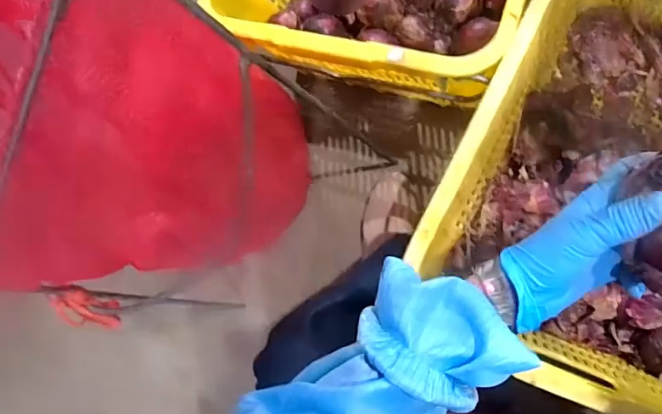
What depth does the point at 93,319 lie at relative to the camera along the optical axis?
0.503 meters

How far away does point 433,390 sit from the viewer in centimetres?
30.4

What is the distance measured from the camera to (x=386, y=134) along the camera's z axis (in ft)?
2.845

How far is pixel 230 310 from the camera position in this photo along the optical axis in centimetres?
91.0

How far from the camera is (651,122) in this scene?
2.321ft

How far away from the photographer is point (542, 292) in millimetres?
308
